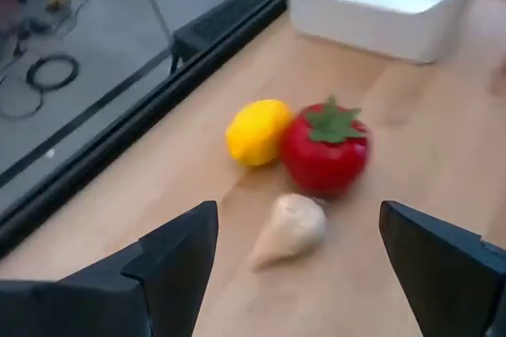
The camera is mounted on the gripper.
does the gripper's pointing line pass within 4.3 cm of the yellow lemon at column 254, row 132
yep
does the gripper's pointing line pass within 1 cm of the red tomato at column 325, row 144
nope
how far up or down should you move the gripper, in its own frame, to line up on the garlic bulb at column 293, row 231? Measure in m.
down by 0.06 m
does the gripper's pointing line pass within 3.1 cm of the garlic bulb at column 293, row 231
nope
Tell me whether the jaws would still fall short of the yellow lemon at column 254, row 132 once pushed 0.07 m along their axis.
yep
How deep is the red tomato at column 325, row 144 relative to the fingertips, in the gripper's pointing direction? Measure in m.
0.11 m
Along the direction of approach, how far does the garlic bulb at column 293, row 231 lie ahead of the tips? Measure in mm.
86 mm
